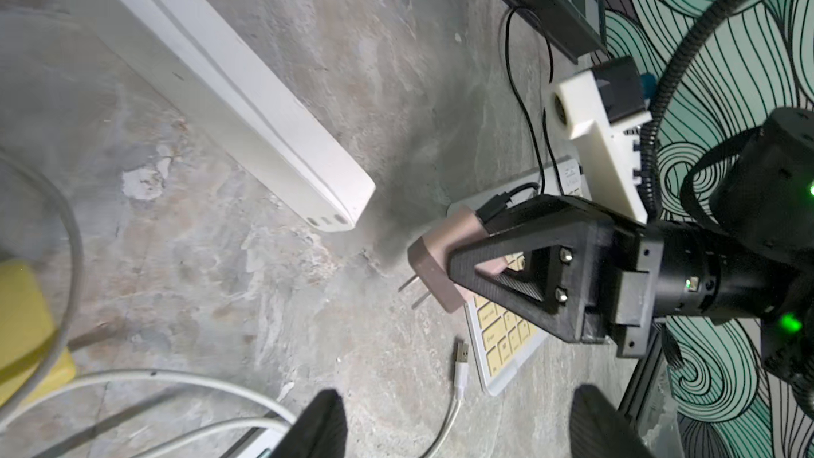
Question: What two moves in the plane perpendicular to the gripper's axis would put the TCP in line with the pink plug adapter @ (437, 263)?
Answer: left by 1.0 cm, down by 4.0 cm

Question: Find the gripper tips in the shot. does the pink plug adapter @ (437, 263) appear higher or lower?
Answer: higher

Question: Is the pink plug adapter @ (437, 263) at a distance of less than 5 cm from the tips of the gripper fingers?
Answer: no

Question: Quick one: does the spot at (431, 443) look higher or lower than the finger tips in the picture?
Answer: lower

